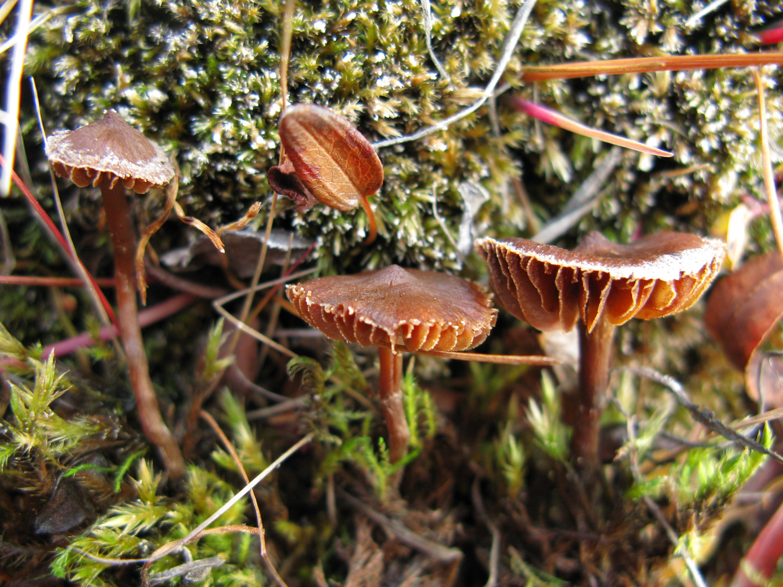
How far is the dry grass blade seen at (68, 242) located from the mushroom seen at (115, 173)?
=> It comes to 0.6 inches.
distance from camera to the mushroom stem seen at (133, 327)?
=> Depth: 2.5 inches.
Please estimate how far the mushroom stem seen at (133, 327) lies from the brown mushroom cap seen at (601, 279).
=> It's about 2.0 inches.
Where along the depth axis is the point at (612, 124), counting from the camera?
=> About 2.9 inches.
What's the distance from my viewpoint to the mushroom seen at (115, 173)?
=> That's 2.0 inches.
